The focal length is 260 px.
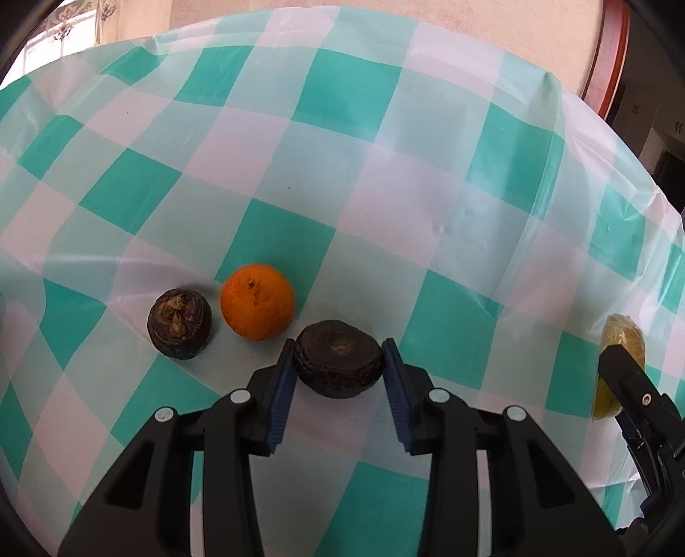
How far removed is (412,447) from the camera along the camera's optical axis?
62 millimetres

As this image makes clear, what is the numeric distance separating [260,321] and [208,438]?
66 mm

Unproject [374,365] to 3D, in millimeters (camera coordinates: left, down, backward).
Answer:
(-14, 35, -107)

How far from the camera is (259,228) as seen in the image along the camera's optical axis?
0.151 metres

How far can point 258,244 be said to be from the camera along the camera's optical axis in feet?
0.494

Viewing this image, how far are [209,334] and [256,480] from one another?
0.248 feet

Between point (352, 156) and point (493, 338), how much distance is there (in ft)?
0.462

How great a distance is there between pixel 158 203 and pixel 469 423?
0.192 metres

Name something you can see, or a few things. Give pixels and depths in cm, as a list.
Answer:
- tabletop [428, 193]: 14.1 cm
- dark shrivelled fruit [338, 364]: 10.4 cm

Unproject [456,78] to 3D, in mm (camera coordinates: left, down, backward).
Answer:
(-69, -122, -112)

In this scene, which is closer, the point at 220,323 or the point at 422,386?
the point at 422,386

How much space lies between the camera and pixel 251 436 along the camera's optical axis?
6.2cm

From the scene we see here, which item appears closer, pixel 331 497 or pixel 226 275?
pixel 331 497

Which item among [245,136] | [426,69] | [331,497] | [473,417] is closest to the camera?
[473,417]

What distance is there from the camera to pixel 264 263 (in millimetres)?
150

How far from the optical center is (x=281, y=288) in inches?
4.86

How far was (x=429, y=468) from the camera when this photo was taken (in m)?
0.102

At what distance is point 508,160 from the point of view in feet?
0.394
